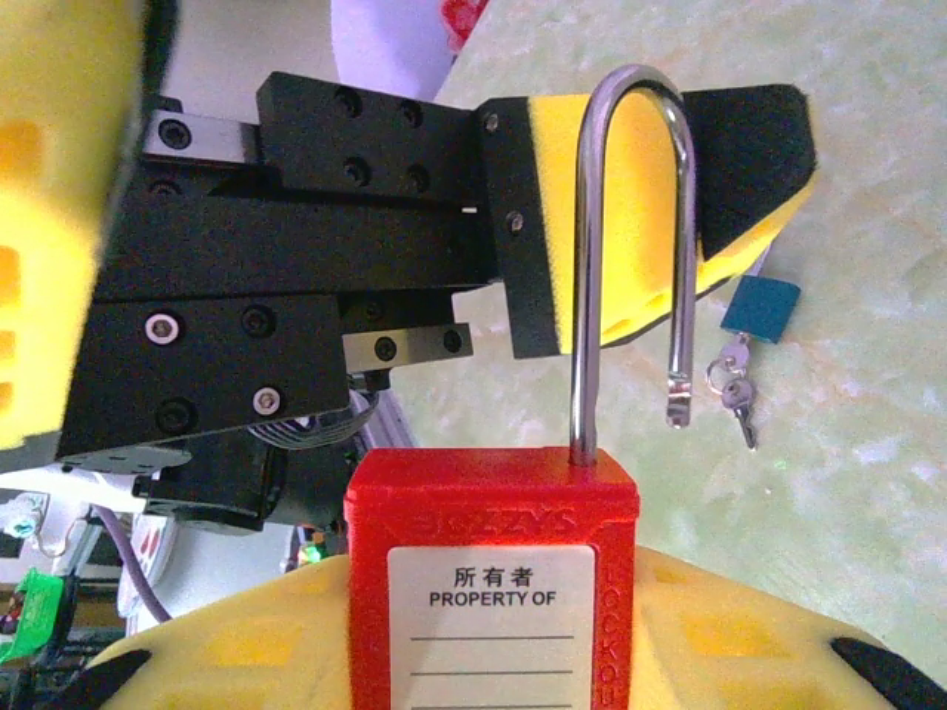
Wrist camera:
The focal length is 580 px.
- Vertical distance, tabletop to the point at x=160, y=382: 0.212 meters
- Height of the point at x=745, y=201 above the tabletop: 0.150 meters
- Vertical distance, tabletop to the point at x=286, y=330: 0.194 meters
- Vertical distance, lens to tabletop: 0.232 meters
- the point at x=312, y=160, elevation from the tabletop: 0.198 meters
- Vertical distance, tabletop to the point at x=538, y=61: 0.000 meters
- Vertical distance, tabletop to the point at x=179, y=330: 0.212 meters
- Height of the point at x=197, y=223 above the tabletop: 0.214 meters
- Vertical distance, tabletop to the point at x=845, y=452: 0.000 meters
